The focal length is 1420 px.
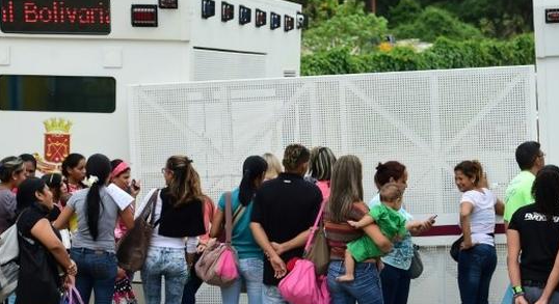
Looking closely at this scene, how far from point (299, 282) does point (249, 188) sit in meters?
1.04

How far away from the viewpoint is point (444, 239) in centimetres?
1097

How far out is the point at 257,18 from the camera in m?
13.2

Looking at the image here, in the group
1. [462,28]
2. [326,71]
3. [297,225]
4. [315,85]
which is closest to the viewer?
[297,225]

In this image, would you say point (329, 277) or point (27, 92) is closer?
point (329, 277)

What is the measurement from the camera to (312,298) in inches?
355

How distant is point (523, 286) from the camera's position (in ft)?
25.7

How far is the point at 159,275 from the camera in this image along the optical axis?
32.5ft

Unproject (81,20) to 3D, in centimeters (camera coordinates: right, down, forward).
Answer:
(-161, -107, 1161)

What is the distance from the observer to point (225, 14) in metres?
12.2

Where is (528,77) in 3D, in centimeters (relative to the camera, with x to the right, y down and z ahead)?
(187, -56, 1069)

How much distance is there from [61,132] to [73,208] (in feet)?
8.22

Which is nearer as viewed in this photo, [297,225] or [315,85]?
[297,225]

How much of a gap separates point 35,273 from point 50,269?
10 cm

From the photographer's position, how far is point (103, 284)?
9414 millimetres

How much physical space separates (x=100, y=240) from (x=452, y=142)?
3.07 metres

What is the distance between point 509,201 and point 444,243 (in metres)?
1.36

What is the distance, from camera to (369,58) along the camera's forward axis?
31075 mm

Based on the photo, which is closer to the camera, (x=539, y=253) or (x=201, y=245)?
(x=539, y=253)

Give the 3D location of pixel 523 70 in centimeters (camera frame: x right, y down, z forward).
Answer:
(183, -62, 1070)

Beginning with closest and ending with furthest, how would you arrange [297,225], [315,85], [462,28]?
[297,225] → [315,85] → [462,28]

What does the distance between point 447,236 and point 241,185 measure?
76.6 inches

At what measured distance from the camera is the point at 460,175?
10526 mm
